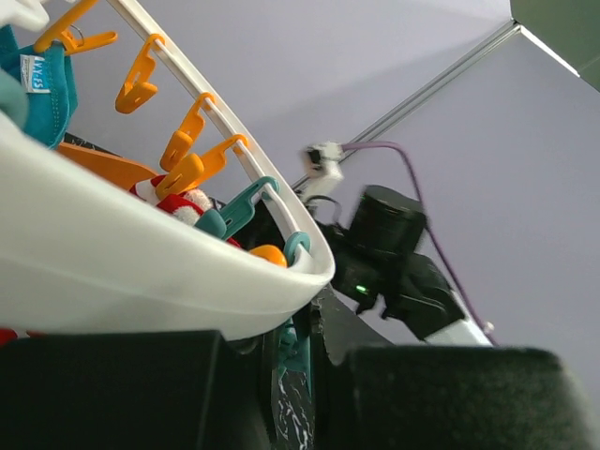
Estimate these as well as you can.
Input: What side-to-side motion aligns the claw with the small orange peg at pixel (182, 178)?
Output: left: 0.07 m
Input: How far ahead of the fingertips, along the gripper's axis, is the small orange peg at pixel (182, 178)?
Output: 0.07 m
